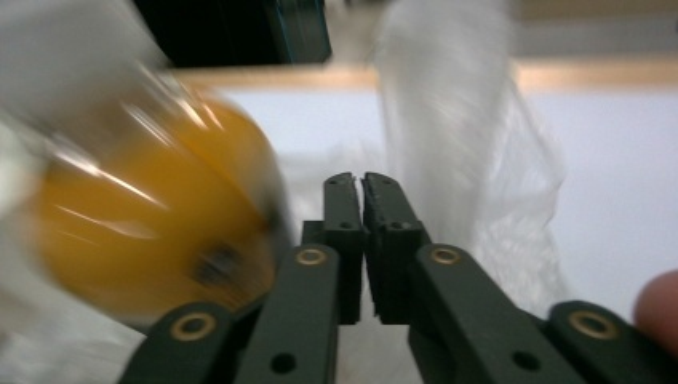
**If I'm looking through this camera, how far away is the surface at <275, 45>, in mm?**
About 1477 mm

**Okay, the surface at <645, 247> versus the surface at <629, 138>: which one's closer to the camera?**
The surface at <645, 247>

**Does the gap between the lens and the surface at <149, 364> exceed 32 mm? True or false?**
True

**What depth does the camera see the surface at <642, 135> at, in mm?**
About 234 mm

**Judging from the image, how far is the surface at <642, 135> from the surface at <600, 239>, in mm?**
About 103 mm

